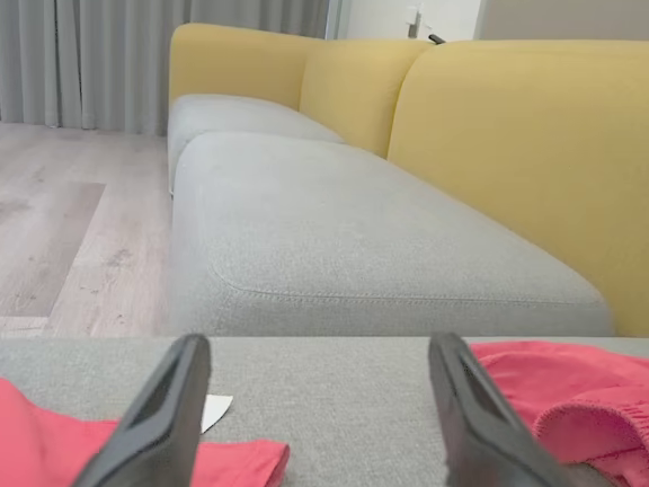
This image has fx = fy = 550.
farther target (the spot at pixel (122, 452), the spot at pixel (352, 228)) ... The spot at pixel (352, 228)
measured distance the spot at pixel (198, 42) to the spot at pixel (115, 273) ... 177 centimetres
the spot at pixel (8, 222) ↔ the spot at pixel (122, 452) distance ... 182 centimetres
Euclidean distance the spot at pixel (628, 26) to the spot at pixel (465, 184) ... 49 centimetres
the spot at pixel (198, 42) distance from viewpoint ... 280 centimetres
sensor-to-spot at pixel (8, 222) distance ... 164 centimetres
